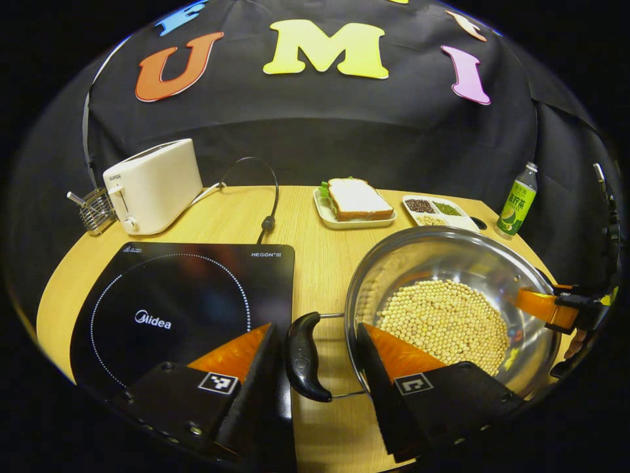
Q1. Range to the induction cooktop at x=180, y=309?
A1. 15.3 centimetres

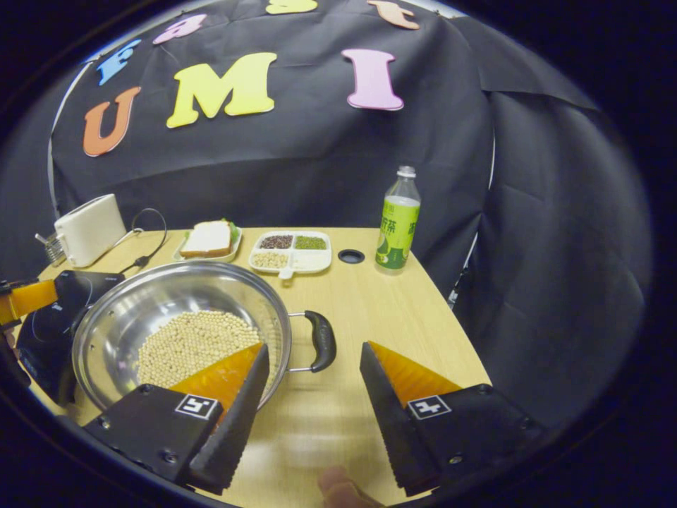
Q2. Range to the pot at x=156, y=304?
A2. 24.2 centimetres

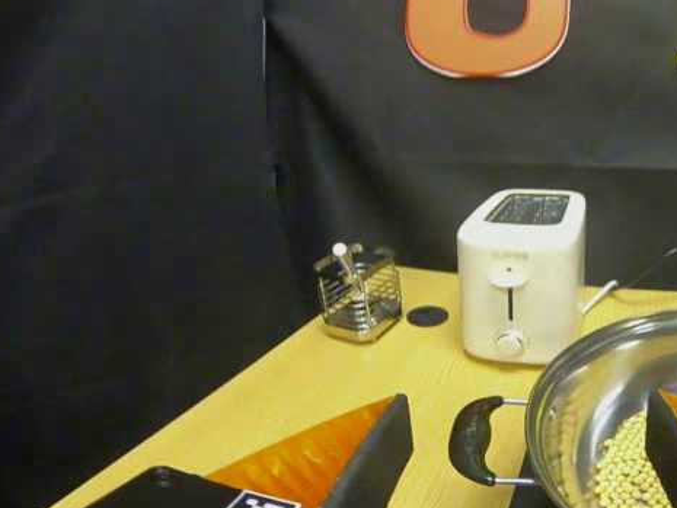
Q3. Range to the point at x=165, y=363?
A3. 74.9 centimetres

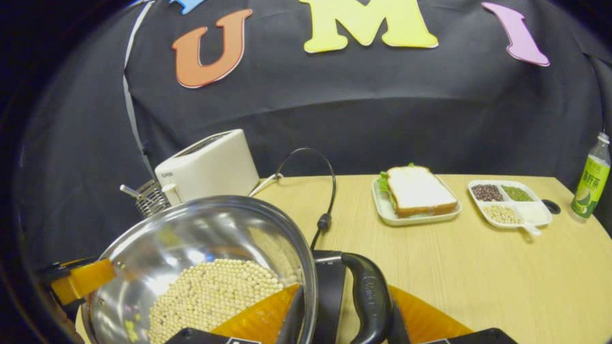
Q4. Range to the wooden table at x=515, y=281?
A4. 14.4 centimetres

